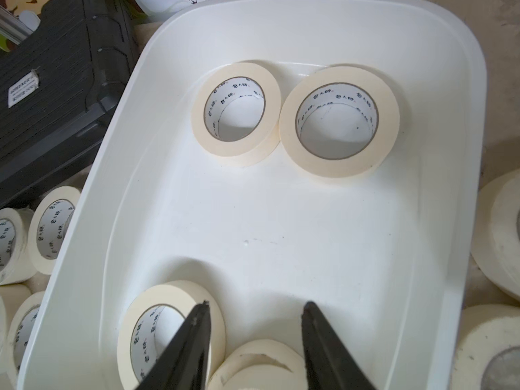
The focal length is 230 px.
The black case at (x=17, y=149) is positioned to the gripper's left.
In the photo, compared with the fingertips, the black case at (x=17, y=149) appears higher.
